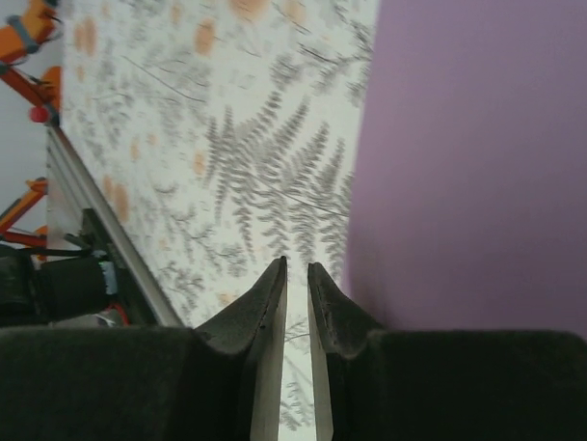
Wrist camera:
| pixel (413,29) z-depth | 0.140 m |
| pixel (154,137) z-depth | 0.315 m |
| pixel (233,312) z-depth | 0.093 m |
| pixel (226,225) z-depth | 0.250 m |
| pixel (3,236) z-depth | 0.636 m |
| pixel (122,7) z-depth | 0.332 m |
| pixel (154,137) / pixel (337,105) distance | 0.198 m |
